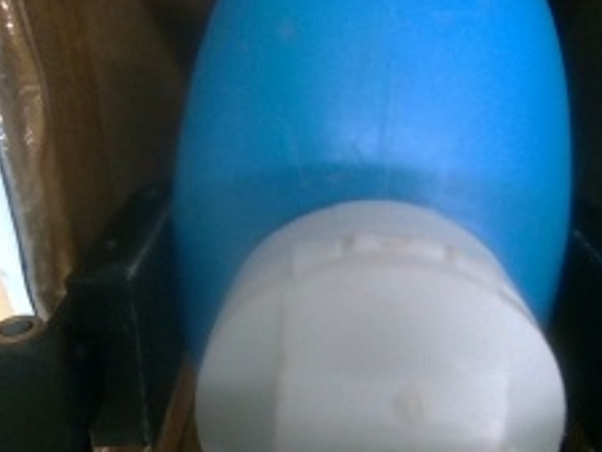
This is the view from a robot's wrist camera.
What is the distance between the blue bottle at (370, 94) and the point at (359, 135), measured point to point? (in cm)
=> 0.5 centimeters
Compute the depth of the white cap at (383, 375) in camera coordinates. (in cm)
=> 5.7 centimeters
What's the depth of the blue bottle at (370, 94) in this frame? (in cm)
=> 7.0 centimeters
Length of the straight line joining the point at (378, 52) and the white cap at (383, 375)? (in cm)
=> 3.8 centimeters
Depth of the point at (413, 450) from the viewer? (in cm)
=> 5.7 centimeters
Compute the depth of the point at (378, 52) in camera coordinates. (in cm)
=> 7.0 centimeters
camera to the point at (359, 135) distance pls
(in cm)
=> 7.0 centimeters
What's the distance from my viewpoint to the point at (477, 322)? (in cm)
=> 5.9 centimeters
